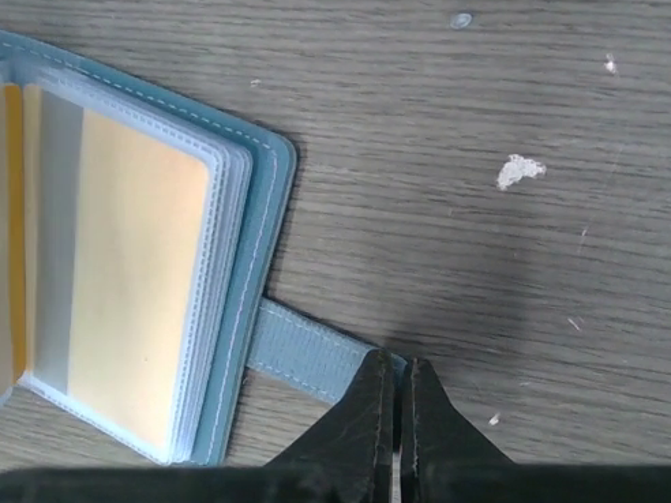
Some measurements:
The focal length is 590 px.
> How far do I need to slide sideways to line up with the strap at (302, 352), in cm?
2.6 cm left
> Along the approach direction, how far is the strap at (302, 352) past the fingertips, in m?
0.008 m
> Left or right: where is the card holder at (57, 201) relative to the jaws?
left
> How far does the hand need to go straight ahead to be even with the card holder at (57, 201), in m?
0.033 m
